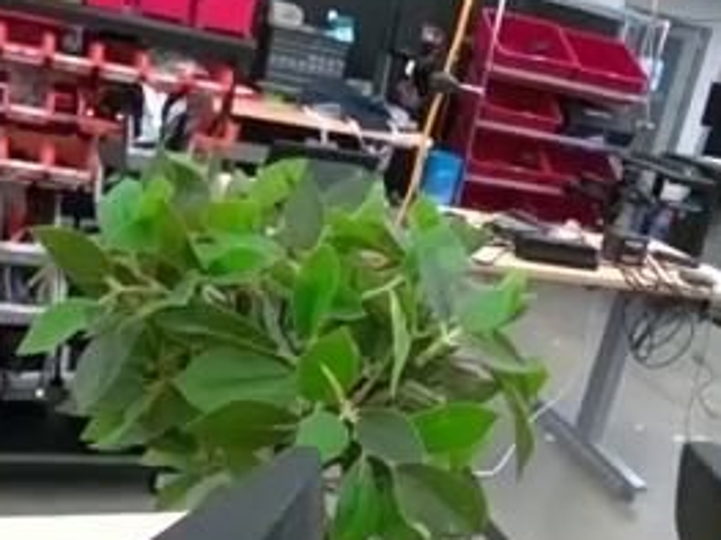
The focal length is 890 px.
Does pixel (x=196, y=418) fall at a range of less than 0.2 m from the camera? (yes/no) No.
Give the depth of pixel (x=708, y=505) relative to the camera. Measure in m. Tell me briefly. Depth: 0.09 m.
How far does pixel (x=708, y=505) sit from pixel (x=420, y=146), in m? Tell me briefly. It comes to 4.44 m.
